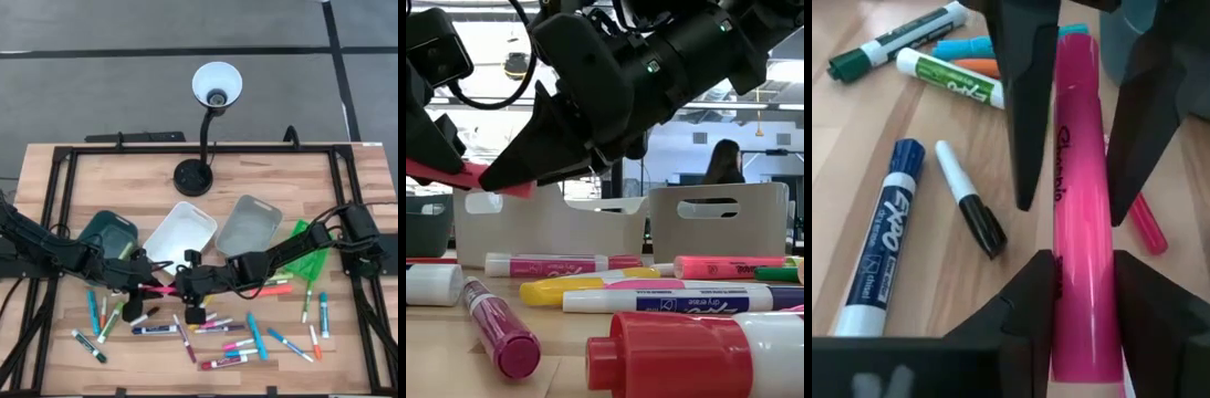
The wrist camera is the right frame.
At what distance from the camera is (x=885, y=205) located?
18.7 centimetres

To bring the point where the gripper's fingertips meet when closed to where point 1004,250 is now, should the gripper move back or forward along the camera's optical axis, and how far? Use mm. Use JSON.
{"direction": "forward", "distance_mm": 78}

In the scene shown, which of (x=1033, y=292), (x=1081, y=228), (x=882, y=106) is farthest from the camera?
(x=882, y=106)

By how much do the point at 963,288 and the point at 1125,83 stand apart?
0.382 ft

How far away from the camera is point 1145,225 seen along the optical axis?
0.582 ft

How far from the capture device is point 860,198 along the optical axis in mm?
212

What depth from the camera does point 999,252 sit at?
181 mm

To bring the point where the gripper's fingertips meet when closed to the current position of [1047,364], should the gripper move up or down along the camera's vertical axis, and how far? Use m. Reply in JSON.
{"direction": "down", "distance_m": 0.019}

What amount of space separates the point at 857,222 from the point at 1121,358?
162 mm

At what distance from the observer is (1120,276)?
0.088 metres

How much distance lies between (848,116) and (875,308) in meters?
0.149

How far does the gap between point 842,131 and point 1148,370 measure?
0.236 meters

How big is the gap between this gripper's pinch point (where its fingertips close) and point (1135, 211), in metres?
0.089

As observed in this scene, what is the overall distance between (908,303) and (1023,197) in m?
0.096

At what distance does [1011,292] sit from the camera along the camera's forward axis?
0.077m

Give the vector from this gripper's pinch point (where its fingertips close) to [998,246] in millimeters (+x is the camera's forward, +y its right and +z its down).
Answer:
(71, -28, 4)

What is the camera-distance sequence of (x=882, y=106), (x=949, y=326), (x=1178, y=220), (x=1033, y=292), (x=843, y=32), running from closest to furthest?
(x=1033, y=292)
(x=949, y=326)
(x=1178, y=220)
(x=882, y=106)
(x=843, y=32)

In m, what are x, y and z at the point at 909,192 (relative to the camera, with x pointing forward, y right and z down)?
(0.198, -0.053, -0.004)

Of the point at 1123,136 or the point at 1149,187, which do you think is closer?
the point at 1123,136

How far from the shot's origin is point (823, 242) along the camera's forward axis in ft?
0.645

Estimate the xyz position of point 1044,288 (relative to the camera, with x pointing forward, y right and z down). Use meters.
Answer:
(0.079, 0.008, 0.020)

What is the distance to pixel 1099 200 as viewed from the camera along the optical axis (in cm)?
10.2

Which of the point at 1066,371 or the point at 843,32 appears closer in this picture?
the point at 1066,371

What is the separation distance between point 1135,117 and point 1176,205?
0.343 ft

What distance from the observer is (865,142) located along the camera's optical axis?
23.9 centimetres

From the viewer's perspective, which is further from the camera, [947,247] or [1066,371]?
[947,247]

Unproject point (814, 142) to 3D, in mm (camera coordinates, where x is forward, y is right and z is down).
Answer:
(242, -124, -36)
